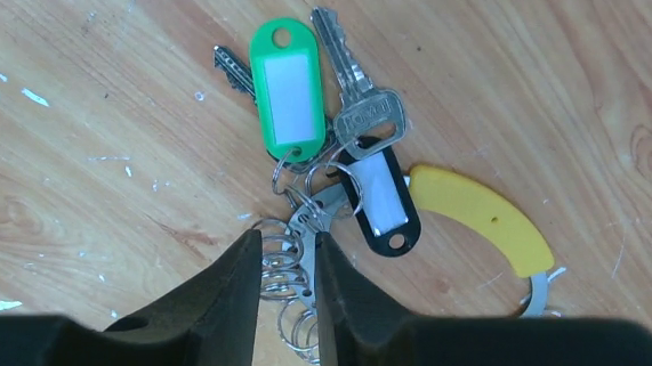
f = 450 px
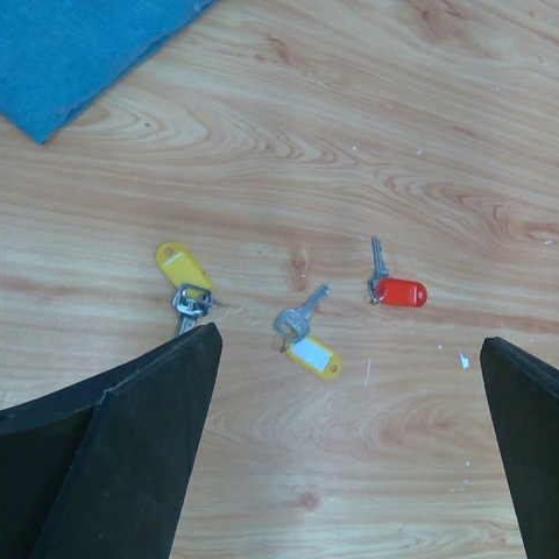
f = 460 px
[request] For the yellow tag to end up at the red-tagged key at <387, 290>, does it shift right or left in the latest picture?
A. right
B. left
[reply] A.
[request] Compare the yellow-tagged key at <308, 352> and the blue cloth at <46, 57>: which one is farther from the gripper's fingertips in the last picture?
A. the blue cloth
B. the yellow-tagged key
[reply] A.
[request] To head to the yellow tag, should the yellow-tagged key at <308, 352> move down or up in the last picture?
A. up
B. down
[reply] A.
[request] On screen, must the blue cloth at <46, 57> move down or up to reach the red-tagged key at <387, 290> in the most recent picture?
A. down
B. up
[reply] A.
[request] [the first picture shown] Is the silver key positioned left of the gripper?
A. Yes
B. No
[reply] B.
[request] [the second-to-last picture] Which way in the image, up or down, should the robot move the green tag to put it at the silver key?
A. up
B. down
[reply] B.
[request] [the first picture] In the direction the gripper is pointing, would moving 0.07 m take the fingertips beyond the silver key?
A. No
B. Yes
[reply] B.
